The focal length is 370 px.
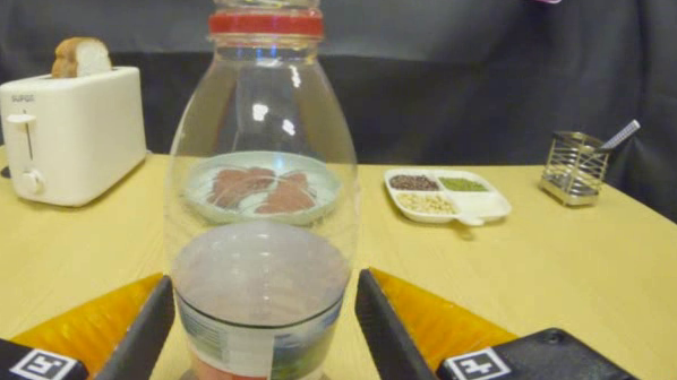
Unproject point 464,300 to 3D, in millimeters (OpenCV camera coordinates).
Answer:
(105, 104, 279)

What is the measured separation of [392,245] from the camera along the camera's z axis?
0.35 m

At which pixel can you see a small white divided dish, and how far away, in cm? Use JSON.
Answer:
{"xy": [447, 193], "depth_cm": 46.1}

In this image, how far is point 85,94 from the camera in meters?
0.32

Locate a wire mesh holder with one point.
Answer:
(574, 169)

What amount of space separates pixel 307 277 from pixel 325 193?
0.098 ft

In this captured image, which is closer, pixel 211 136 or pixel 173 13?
pixel 211 136

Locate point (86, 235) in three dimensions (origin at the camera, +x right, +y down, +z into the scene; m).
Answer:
(-0.235, 0.060, 0.295)

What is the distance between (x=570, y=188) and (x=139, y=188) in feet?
1.97

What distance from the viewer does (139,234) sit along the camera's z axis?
1.050 ft

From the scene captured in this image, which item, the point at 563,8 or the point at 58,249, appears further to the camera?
the point at 563,8

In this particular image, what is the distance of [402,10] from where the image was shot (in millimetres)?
592

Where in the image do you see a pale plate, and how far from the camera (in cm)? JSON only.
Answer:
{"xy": [262, 186], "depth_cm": 9.7}

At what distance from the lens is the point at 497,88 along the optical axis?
0.69m

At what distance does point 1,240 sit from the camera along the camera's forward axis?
247 millimetres

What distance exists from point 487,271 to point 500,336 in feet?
0.76

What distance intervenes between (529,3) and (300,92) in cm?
80.6

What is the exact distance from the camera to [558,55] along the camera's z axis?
693 millimetres

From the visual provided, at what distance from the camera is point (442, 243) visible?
360 millimetres

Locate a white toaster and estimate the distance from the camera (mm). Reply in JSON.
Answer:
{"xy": [73, 132], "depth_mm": 310}

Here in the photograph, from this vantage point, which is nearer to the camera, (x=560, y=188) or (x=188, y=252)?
(x=188, y=252)
